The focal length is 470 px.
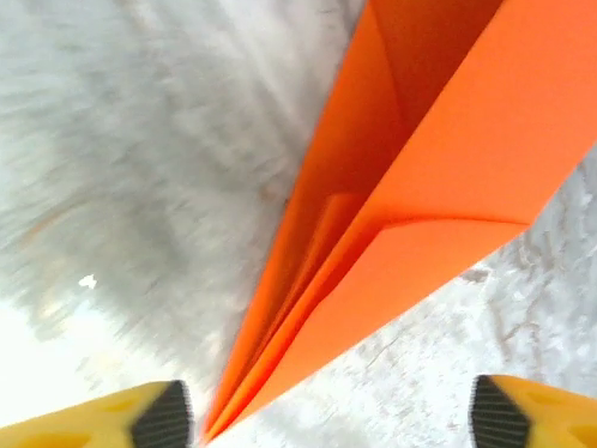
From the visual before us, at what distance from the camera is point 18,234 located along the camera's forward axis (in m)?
0.099

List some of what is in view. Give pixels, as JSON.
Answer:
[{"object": "paper plane", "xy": [444, 151]}]

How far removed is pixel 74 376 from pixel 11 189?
2.05 inches

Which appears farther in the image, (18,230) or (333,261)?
(333,261)

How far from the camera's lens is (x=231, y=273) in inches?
4.87

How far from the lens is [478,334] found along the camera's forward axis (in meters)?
0.184

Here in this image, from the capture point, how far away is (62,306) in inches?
4.33

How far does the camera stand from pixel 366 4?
0.338 feet

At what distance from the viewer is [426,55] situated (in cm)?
10.4

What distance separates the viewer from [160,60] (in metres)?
0.093

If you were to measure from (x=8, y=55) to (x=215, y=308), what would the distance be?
0.240 ft

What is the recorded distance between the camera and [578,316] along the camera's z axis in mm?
210

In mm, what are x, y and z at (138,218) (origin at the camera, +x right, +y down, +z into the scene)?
(-36, -1, 107)

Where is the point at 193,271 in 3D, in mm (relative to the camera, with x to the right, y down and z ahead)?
(-26, 12, 119)

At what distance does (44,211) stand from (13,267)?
1.5 cm

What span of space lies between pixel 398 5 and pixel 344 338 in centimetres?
9.4

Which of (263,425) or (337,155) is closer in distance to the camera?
(337,155)

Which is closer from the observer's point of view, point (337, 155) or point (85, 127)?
point (85, 127)
